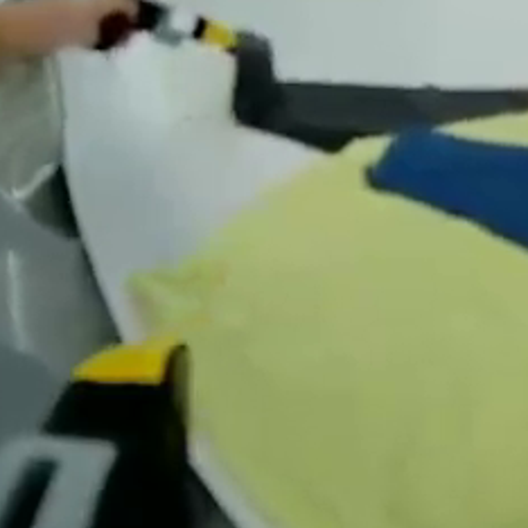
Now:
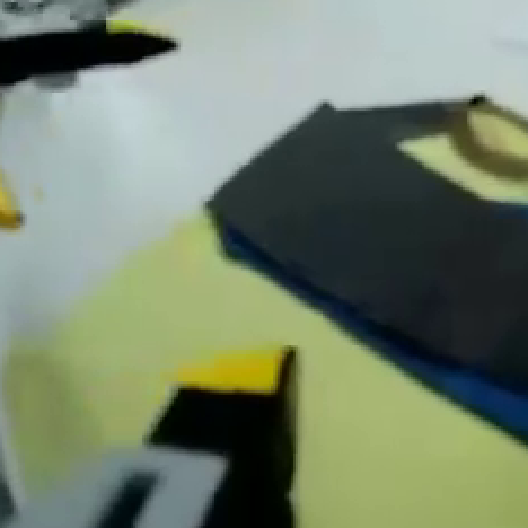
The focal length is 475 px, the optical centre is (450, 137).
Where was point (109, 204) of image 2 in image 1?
[229, 152]
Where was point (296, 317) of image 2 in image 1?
[444, 228]
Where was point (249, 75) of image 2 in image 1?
[343, 57]
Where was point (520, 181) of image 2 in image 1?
out of view
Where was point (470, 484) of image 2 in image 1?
out of view
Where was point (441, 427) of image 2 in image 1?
out of view
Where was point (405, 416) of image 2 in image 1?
out of view
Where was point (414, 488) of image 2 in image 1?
out of view
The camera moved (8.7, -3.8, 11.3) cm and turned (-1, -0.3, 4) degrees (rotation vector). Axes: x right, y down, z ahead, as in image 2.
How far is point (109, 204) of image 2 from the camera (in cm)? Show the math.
In image 1: (229, 152)
Lens distortion: too large to triangulate
Depth ≈ 35.9 cm
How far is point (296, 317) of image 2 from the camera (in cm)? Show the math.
In image 1: (444, 228)
Lens distortion: too large to triangulate
Depth ≈ 23.7 cm
